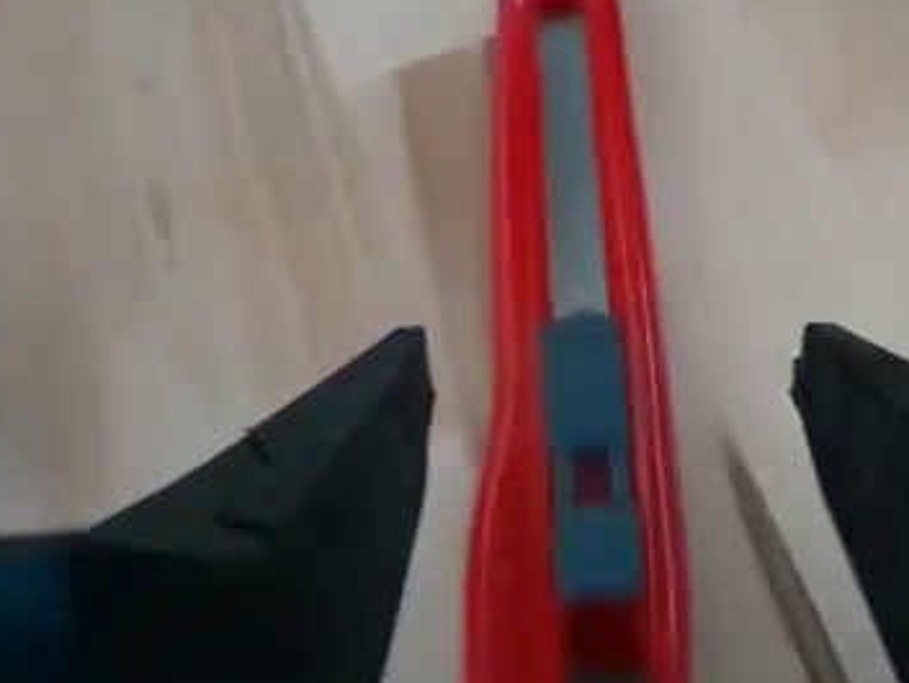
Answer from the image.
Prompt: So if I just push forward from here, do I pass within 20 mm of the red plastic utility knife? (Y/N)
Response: N

